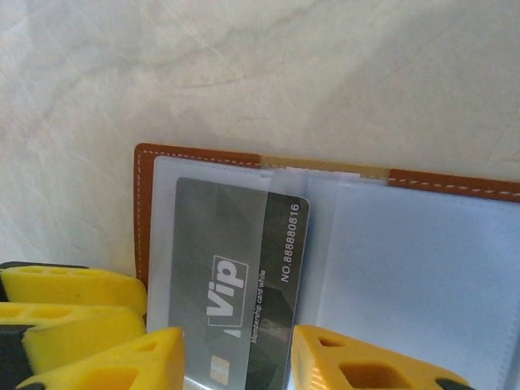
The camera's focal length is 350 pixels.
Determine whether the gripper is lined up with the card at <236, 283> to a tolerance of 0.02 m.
yes
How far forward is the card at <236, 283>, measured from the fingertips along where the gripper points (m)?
0.039 m forward.
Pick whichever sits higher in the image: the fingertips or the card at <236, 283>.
The card at <236, 283>.
